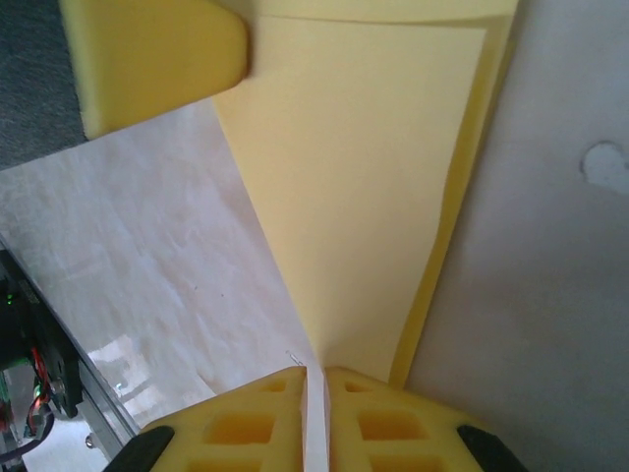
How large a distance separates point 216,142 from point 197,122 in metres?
0.01

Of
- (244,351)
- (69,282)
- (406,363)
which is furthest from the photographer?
(69,282)

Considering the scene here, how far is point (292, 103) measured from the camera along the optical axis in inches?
3.52

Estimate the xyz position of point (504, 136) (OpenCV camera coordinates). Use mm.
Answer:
(31, -17, 62)

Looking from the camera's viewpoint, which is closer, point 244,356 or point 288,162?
point 288,162

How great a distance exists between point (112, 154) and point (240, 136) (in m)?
0.09

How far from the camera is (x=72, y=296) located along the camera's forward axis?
0.26 m

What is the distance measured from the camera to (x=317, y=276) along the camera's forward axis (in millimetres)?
97

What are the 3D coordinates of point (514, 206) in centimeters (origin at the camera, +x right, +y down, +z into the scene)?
(3.3, -0.6, 6.3)

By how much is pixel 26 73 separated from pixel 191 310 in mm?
96

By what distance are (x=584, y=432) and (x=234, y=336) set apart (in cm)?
9.8

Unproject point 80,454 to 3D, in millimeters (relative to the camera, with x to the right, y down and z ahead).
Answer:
(-218, 200, 356)

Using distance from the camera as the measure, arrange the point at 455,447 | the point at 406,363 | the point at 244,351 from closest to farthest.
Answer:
the point at 455,447, the point at 406,363, the point at 244,351

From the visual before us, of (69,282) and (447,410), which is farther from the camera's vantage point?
(69,282)

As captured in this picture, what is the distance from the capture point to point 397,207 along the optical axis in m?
0.08

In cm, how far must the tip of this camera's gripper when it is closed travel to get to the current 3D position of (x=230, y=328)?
4.8

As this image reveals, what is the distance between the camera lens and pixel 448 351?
7.7cm

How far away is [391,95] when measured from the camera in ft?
0.24

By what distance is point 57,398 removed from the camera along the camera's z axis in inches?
12.94

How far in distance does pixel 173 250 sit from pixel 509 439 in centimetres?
12.1

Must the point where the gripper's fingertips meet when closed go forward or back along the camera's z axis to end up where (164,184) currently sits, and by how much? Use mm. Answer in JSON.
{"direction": "forward", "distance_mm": 46}

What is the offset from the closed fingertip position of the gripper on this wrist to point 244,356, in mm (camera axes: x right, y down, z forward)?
(-24, 3, 35)

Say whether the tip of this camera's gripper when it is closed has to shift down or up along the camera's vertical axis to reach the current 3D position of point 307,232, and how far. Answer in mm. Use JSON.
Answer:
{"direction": "up", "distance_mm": 37}

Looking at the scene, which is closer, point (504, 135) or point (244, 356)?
point (504, 135)

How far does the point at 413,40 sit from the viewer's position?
2.67 inches

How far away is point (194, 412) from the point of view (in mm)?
69

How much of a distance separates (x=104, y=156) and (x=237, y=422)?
0.480ft
